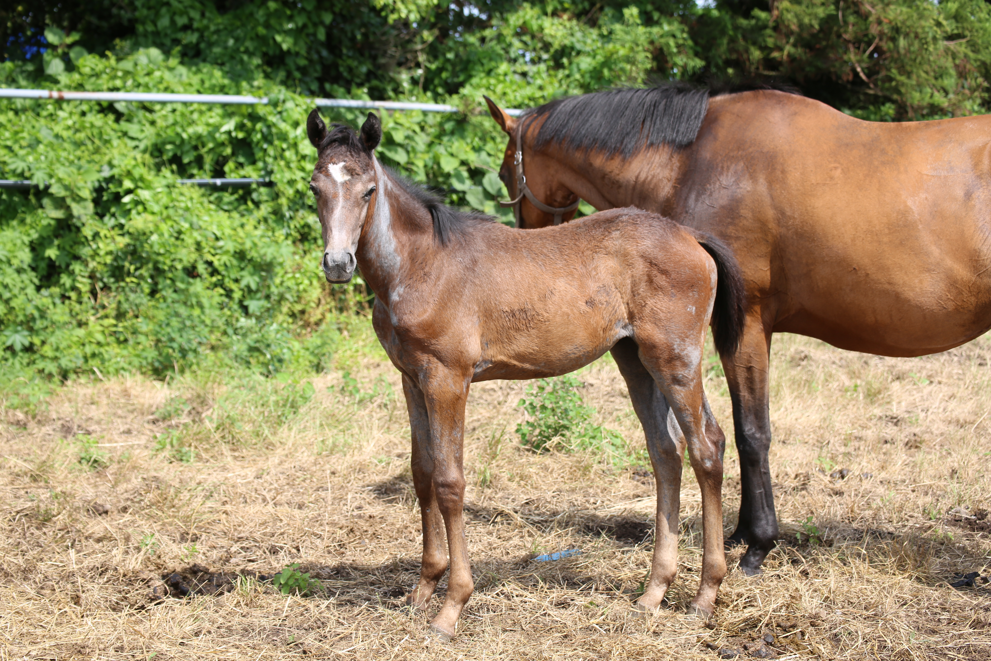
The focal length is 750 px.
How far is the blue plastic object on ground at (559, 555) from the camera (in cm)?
405.5
